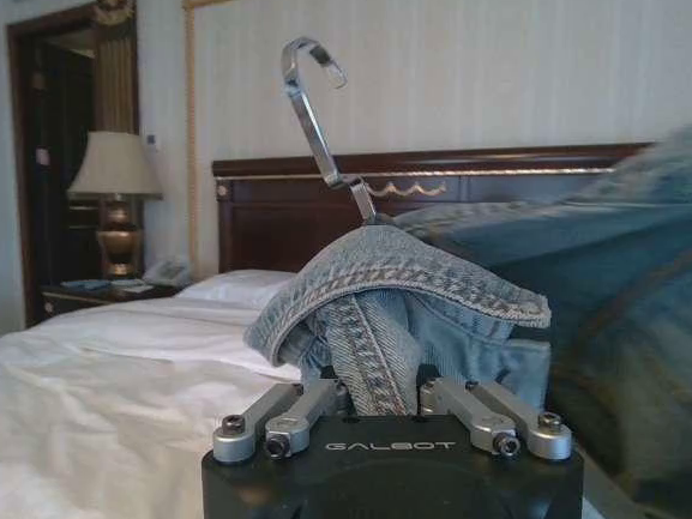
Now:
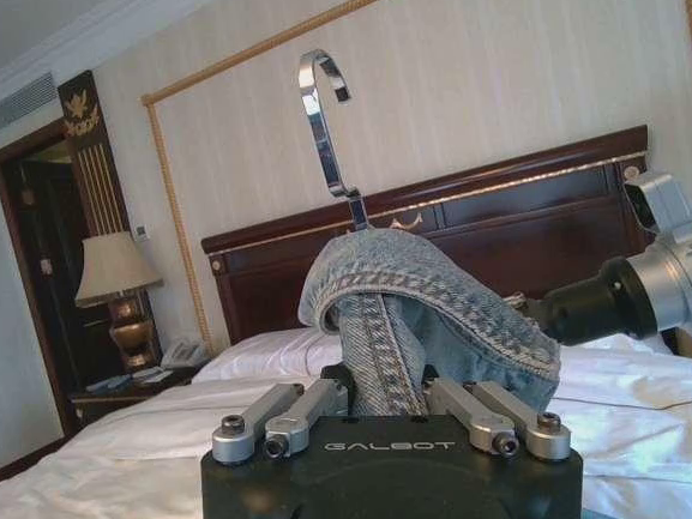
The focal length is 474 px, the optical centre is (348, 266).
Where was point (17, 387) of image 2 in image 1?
out of view
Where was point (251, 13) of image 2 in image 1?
out of view
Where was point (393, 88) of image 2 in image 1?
[448, 47]
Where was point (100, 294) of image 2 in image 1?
[94, 191]
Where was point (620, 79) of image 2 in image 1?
[683, 90]
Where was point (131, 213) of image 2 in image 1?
[144, 119]
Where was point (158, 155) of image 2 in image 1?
[187, 64]
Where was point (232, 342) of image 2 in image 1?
[220, 270]
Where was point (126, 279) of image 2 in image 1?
[125, 183]
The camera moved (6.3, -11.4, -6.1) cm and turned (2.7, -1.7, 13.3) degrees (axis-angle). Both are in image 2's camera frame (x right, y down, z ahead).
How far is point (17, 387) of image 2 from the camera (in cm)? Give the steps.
In image 1: out of view, so can't triangulate
Depth by eye ≈ 319.0 cm
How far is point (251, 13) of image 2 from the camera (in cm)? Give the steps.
In image 1: out of view, so can't triangulate
Depth by eye ≈ 214.4 cm
